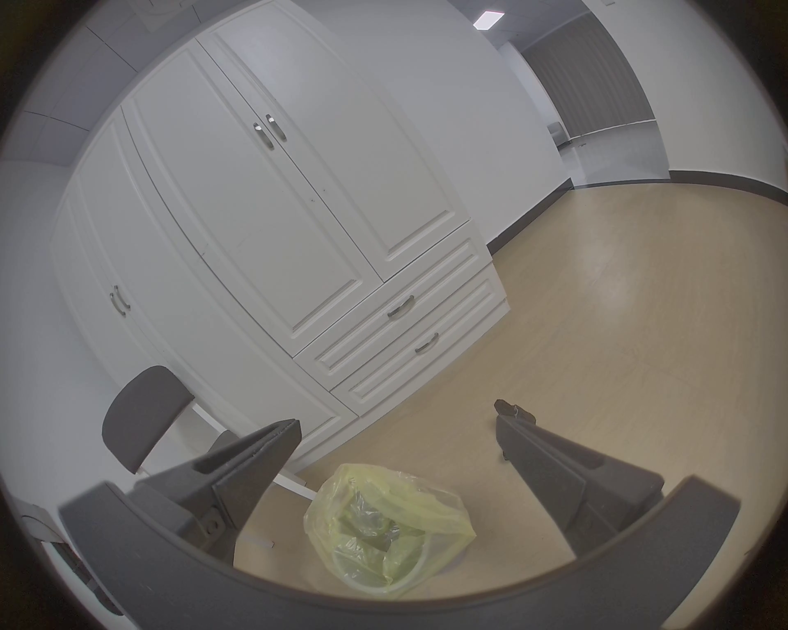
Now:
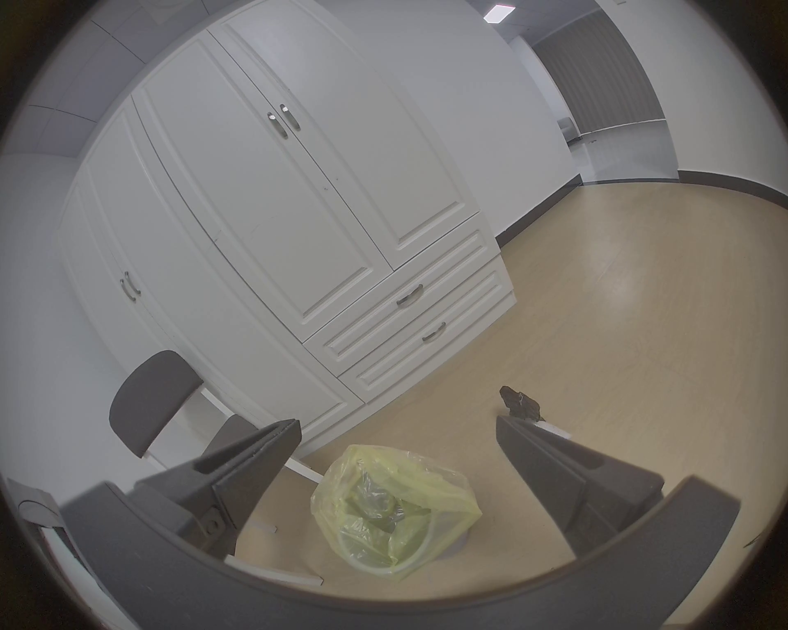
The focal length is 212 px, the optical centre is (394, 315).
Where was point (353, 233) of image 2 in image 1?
[341, 245]
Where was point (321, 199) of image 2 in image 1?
[309, 211]
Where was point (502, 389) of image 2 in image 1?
[497, 402]
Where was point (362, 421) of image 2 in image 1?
[357, 435]
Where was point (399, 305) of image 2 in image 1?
[390, 317]
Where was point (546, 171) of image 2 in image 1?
[536, 176]
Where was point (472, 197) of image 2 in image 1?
[462, 206]
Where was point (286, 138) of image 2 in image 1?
[272, 149]
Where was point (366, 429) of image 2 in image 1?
[360, 442]
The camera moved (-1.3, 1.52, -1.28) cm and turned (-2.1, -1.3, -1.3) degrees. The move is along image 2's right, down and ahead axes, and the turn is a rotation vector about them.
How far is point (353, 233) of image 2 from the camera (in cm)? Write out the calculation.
Same point in image 1: (341, 245)
Lens distortion: small
With the camera's turn undone = (341, 245) rotated by (2.1, 1.3, 1.3) degrees = (347, 236)
Parallax in x = 347 - 353 = -6 px, too small to triangulate
Estimated depth ≈ 62.4 cm
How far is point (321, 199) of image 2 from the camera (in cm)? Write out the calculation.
Same point in image 1: (309, 211)
Lens distortion: too large to triangulate
Estimated depth ≈ 56.8 cm
